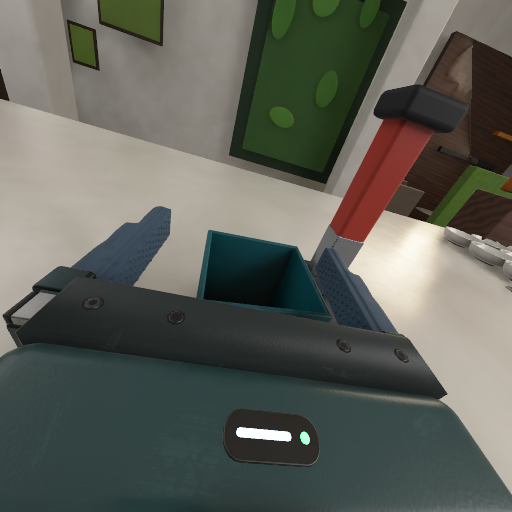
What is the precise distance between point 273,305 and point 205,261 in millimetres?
116

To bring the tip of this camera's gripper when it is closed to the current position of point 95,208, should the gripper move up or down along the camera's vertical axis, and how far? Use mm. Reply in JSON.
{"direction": "up", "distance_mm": 65}

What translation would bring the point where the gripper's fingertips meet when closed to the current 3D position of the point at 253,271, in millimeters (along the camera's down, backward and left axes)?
(27, -64, -2)

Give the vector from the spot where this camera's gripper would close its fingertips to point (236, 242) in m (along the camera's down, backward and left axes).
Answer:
(-0.002, -0.042, 0.013)

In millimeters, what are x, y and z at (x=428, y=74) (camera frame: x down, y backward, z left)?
(-2491, -2896, -2368)

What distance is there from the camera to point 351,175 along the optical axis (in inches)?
100.64

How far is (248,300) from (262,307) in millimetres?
115

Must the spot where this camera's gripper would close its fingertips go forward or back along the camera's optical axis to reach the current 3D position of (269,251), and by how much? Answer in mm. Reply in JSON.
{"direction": "forward", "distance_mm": 52}

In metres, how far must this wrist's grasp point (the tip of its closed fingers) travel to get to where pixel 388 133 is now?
0.175

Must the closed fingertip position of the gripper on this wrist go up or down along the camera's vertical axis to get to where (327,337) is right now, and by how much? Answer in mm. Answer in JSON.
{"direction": "down", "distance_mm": 36}

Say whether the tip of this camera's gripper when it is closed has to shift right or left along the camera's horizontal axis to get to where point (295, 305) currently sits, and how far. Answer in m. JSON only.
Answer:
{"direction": "right", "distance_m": 0.039}

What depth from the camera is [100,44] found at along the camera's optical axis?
2.693m

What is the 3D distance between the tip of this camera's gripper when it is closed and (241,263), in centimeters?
6.0

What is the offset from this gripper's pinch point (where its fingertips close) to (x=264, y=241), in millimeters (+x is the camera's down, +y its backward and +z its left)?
(-3, -46, -13)

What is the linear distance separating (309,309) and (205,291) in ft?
0.375

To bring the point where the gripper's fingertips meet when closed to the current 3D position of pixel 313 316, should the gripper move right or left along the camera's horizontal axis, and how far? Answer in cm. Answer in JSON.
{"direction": "right", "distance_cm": 4.1}

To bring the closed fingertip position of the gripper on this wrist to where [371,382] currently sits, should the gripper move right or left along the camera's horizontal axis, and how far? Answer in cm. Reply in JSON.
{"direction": "right", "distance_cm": 3.6}

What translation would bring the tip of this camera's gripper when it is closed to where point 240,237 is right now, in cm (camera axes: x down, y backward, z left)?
(-0.6, -4.0, 1.0)

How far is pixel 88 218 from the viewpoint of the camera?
31.2 centimetres

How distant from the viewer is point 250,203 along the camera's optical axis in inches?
22.01
